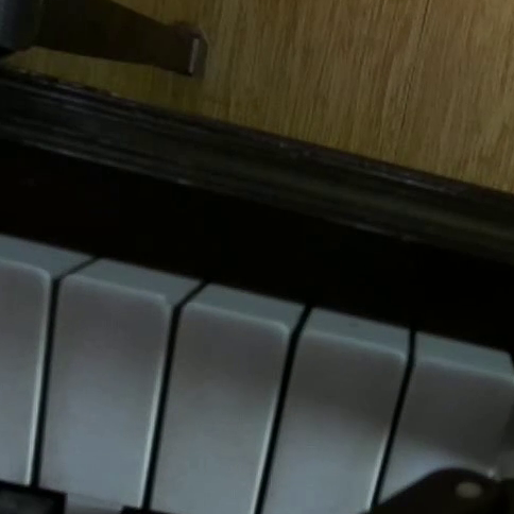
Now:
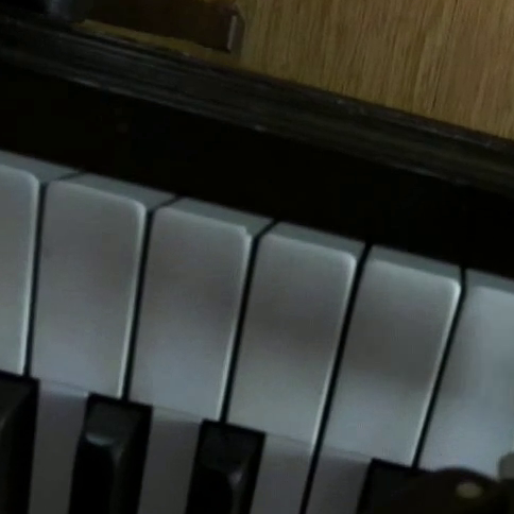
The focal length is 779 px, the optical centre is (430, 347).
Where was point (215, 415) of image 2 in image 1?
[136, 502]
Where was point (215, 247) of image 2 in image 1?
[130, 317]
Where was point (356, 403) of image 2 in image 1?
[294, 485]
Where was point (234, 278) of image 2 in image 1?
[153, 350]
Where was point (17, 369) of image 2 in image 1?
out of view
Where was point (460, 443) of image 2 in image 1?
out of view
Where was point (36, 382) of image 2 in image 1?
out of view
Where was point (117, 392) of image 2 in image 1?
[25, 478]
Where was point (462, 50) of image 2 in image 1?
[430, 72]
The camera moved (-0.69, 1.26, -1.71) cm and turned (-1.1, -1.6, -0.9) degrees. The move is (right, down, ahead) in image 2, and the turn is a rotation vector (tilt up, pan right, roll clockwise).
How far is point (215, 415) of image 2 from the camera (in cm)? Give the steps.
Match in image 1: (136, 502)
Lens distortion: small
Corrected for the turn = (136, 502) rotated by (1.1, 1.6, 0.9) degrees = (159, 481)
Shift in y = 481 - 415 = 66 px
Pixels from centre = 481 - 347 = 134 px
Depth = (focal length · move down - pixels from centre · move ahead) / shift = (779 · 1.26 - 134 · (-1.71)) / 66 = (981.54 - (-229.14)) / 66 = 1210.68 / 66 = 18.3 cm
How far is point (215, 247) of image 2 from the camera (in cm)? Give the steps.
Match in image 1: (130, 317)
Lens distortion: small
Corrected for the turn = (130, 317) rotated by (1.1, 1.6, 0.9) degrees = (155, 298)
Shift in x = 155 - 215 = -60 px
Pixels from centre = 155 - 430 = -275 px
Depth = (focal length · move right - pixels from centre · move ahead) / shift = (779 · (-0.69) - (-275) · (-1.71)) / (-60) = (-537.51 - 470.25) / (-60) = -1007.76 / (-60) = 16.8 cm
